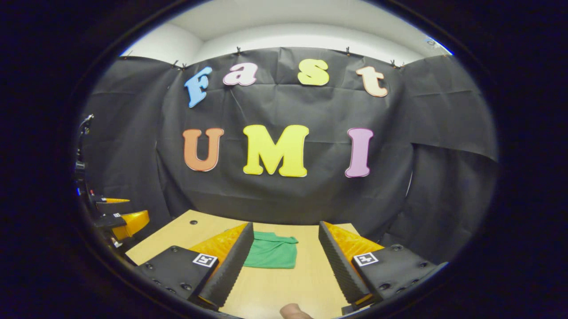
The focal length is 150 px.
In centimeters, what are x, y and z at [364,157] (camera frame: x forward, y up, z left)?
(73.1, 4.3, -45.6)

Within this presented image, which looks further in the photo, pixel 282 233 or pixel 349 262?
pixel 282 233

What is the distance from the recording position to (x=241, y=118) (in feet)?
2.53

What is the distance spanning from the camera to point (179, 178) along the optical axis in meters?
0.77

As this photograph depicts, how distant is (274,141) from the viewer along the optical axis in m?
0.77

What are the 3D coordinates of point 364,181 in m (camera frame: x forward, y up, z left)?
(0.751, -0.118, -0.475)

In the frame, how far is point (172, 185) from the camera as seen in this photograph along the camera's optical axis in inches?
30.58

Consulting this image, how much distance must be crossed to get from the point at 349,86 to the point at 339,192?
0.77 m

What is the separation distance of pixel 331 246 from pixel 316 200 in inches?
28.40

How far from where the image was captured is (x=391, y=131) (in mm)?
714

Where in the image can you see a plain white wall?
(284,31)

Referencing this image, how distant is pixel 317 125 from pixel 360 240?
74.7 cm

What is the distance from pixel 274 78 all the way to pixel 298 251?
3.660 ft

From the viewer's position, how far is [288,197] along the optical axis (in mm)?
782

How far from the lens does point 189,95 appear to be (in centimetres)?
74.9

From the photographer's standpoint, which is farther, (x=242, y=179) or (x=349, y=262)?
(x=242, y=179)

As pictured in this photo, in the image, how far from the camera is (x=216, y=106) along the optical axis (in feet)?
2.49
